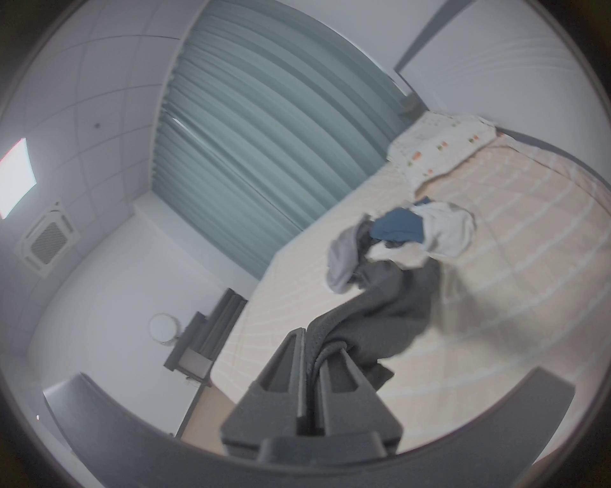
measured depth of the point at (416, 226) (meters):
0.36
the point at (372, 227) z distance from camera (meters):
0.54
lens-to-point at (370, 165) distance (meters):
1.34
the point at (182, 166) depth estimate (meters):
1.87
